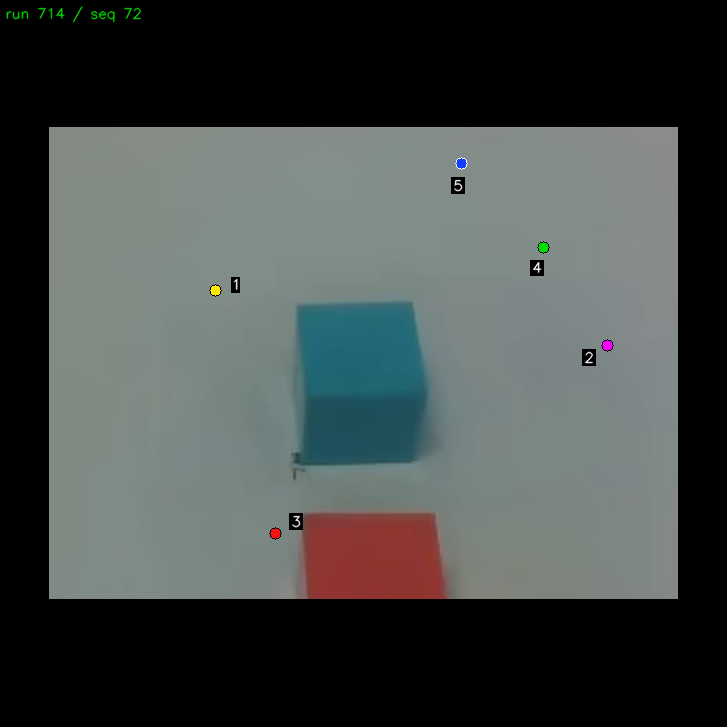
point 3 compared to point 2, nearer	Point 3
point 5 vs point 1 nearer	Point 1
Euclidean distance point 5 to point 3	212 millimetres
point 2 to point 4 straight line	57 millimetres
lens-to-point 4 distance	436 millimetres
